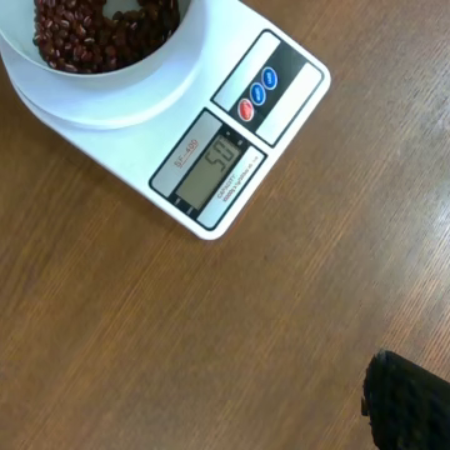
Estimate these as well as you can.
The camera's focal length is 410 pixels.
The TCP must translate sideways to align with the white bowl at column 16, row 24, by 10.2 centimeters left.
In the plane normal to the approach direction, the tool must move to align with the scale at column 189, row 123 by 0.4 centimeters right and 1.2 centimeters up.
Seen from the wrist camera, the white bowl sits off the gripper axis vertically, at 7.5 centimeters up.
The display is located 20.6 centimeters from the end effector's fingertips.
